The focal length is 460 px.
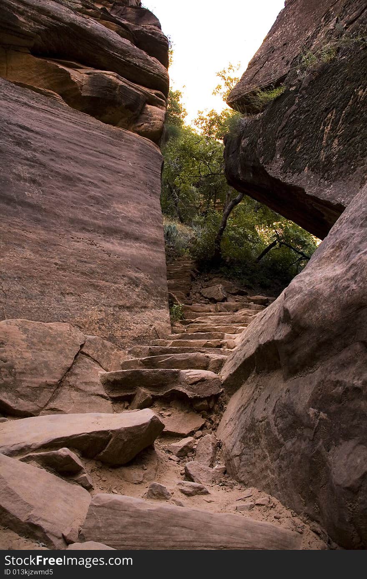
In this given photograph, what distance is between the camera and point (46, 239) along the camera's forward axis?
19.2 ft

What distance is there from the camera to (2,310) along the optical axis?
5031 millimetres

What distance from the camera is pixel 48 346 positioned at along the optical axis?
4676mm

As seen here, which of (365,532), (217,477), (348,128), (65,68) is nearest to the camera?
(365,532)

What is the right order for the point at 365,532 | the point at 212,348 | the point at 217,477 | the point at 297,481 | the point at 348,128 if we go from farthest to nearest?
1. the point at 348,128
2. the point at 212,348
3. the point at 217,477
4. the point at 297,481
5. the point at 365,532

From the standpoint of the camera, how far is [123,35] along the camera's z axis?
933 cm

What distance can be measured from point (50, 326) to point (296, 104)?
553 cm

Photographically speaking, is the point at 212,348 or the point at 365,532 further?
the point at 212,348

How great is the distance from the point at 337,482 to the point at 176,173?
12.9 m

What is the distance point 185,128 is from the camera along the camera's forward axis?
1639 centimetres

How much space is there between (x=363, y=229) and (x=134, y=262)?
424 cm

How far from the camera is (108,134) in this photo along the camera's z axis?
7773 mm

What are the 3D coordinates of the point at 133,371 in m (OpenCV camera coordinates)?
(-0.49, 0.80, 4.46)

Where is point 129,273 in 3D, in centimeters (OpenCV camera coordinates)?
(-77, -22, 649)

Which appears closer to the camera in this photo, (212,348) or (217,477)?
(217,477)

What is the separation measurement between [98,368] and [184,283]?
20.0 feet

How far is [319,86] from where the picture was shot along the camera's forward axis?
287 inches

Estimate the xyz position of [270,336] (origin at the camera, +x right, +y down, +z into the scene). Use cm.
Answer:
(61, 33, 324)

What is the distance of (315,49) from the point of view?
7.97m

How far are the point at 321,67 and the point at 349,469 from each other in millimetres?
6916

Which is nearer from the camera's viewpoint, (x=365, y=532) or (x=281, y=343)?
(x=365, y=532)

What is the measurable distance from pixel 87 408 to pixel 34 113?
480cm
